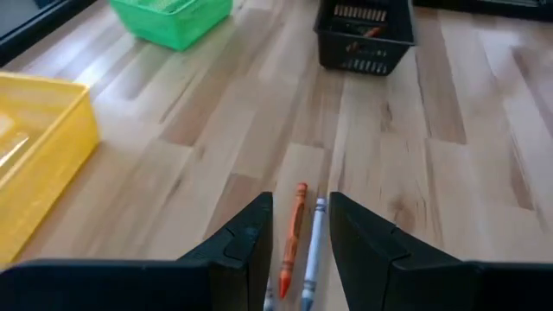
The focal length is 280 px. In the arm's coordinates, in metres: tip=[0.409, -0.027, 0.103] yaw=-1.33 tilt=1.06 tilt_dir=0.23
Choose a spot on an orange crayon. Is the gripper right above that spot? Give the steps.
Orange crayon: at (290, 250)
Spot straight below the gripper: (290, 289)
Gap right in the picture ≈ 0.000 m
Gap up in the picture ≈ 0.027 m
Picture right, in the arm's axes = (cos(yaw), sin(yaw)) = (cos(-1.33), sin(-1.33)) = (0.238, -0.971)
Picture up, in the arm's axes = (-sin(yaw), cos(yaw)) = (0.971, 0.238)
Move = gap right × picture right + gap up × picture up = 0.000 × (0.238, -0.971) + 0.027 × (0.971, 0.238) = (0.026, 0.006) m
Goal = tip + move = (0.409, -0.027) + (0.026, 0.006) = (0.435, -0.021) m
Length of the move = √(0.026² + 0.006²) = 0.027 m
Lined up (within 0.02 m)? 0.027 ≥ 0.02, so no
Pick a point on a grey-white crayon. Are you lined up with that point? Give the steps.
Grey-white crayon: at (309, 282)
Spot straight below the gripper: (290, 289)
Gap right in the picture ≈ 0.012 m
Gap up in the picture ≈ 0.004 m
Picture right, in the arm's axes = (cos(yaw), sin(yaw)) = (cos(-1.33), sin(-1.33)) = (0.238, -0.971)
Picture up, in the arm's axes = (-sin(yaw), cos(yaw)) = (0.971, 0.238)
Move = gap right × picture right + gap up × picture up = 0.012 × (0.238, -0.971) + 0.004 × (0.971, 0.238) = (0.007, -0.011) m
Goal = tip + move = (0.409, -0.027) + (0.007, -0.011) = (0.416, -0.038) m
Length of the move = √(0.007² + (-0.011)²) = 0.013 m
Lined up (within 0.02 m)? 0.013 < 0.02, so yes
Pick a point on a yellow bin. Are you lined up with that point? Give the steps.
Yellow bin: at (37, 168)
Spot straight below the gripper: (290, 289)
Gap right in the picture ≈ -0.184 m
Gap up in the picture ≈ 0.069 m
Picture right, in the arm's axes = (cos(yaw), sin(yaw)) = (cos(-1.33), sin(-1.33)) = (0.238, -0.971)
Picture up, in the arm's axes = (-sin(yaw), cos(yaw)) = (0.971, 0.238)
Move = gap right × picture right + gap up × picture up = -0.184 × (0.238, -0.971) + 0.069 × (0.971, 0.238) = (0.023, 0.195) m
Goal = tip + move = (0.409, -0.027) + (0.023, 0.195) = (0.432, 0.168) m
Length of the move = √(0.023² + 0.195²) = 0.196 m
Lined up (within 0.02 m)? 0.196 ≥ 0.02, so no
